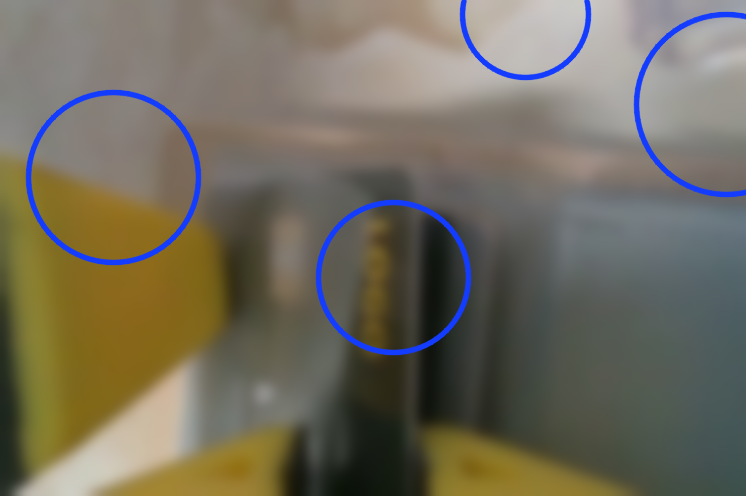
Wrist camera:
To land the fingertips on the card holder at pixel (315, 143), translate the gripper 0.7 cm left, 2.0 cm up and 4.9 cm forward.
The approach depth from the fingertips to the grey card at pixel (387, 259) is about 0.6 cm.
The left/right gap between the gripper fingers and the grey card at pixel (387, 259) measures 0.3 cm right.
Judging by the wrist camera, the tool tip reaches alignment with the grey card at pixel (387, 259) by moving up.
